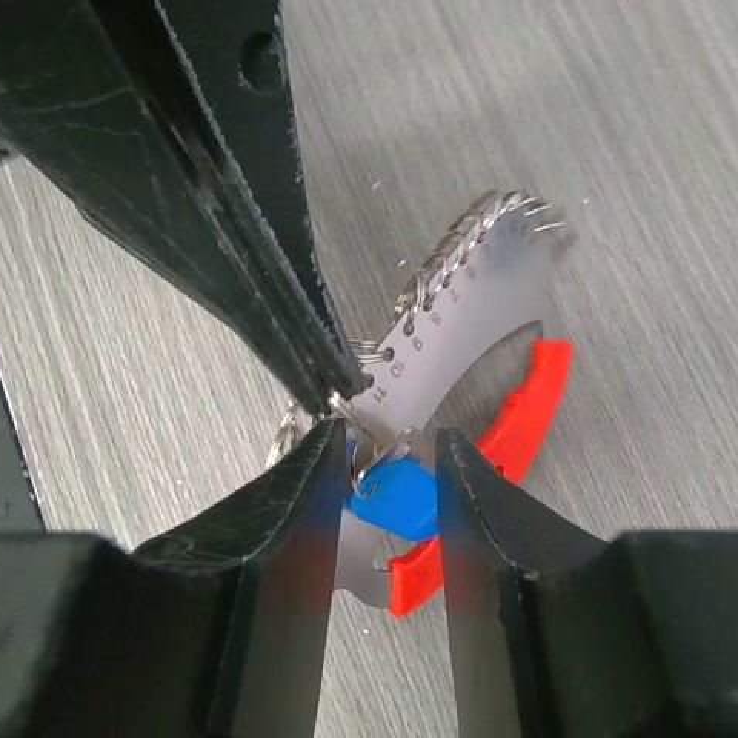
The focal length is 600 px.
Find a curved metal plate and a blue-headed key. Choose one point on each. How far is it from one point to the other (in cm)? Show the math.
Curved metal plate: pixel (449, 332), depth ≈ 20.2 cm
Blue-headed key: pixel (400, 500), depth ≈ 17.3 cm
Gap in the image plane ≈ 5.2 cm
Depth gap = 20.2 - 17.3 = 2.9 cm
Straight-line distance = sqrt(gap in the image plane^2 + depth gap^2) = sqrt(5.2^2 + 2.9^2) = 6.0 cm
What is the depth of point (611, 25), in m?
0.249
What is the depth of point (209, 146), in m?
0.097
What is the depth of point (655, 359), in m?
0.233
